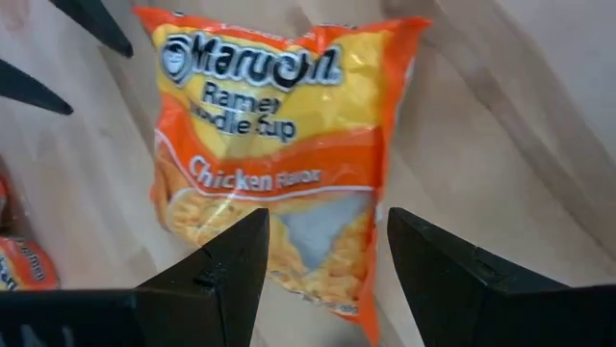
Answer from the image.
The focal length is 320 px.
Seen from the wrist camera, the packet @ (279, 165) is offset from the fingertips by 21 mm left.
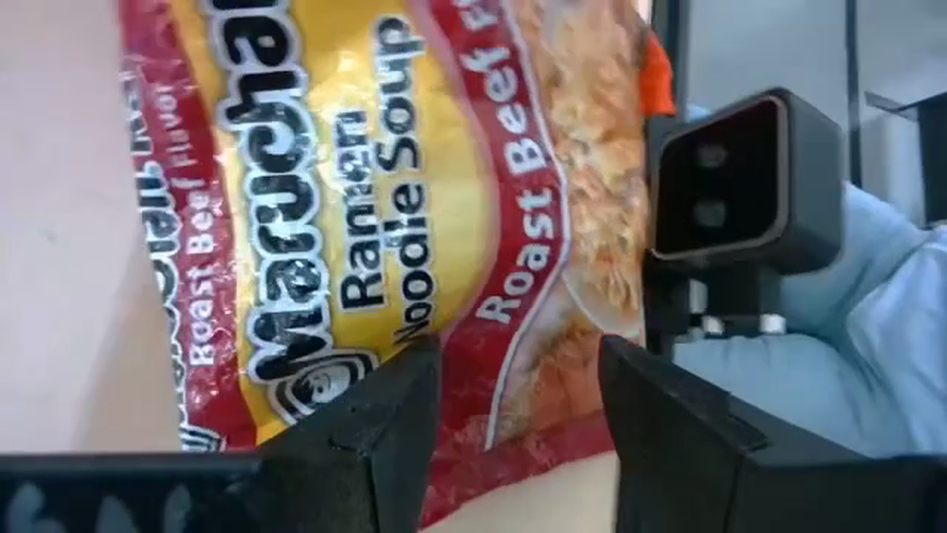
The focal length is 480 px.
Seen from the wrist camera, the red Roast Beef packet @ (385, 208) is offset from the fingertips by 27 mm left.
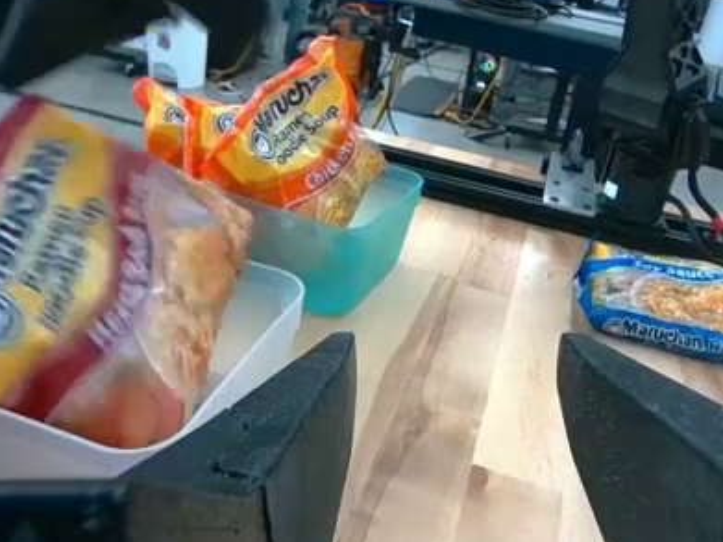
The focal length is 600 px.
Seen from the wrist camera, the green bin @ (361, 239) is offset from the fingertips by 37 mm left.
